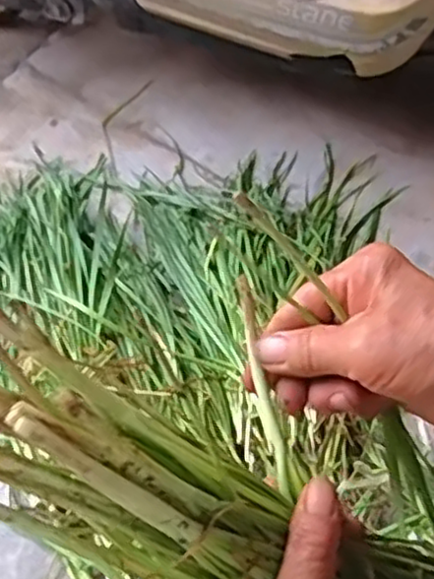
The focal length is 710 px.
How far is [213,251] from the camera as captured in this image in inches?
38.89

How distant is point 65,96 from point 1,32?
8.67 inches

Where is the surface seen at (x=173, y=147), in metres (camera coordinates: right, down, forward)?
(-0.064, -0.218, 1.136)

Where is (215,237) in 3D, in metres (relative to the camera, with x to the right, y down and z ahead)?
(-0.001, -0.070, 1.004)

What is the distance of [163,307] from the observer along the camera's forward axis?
3.029 feet

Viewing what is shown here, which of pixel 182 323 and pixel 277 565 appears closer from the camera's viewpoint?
pixel 277 565

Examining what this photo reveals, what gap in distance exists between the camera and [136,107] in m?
1.197

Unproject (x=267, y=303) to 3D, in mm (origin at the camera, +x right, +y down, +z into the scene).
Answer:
(65, 19, 907)

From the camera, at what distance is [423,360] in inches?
11.44

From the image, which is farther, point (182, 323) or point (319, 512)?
point (182, 323)

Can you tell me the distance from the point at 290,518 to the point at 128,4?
92.6 cm

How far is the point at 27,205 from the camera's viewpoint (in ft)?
3.535

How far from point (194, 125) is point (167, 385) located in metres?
0.483

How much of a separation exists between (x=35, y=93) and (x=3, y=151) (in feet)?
0.437

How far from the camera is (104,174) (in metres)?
1.121

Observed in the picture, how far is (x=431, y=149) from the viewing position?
3.571ft

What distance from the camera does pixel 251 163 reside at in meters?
1.102

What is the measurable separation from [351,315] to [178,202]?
0.743 meters

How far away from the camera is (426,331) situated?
11.56 inches

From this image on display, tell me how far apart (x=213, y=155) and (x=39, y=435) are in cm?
91.6
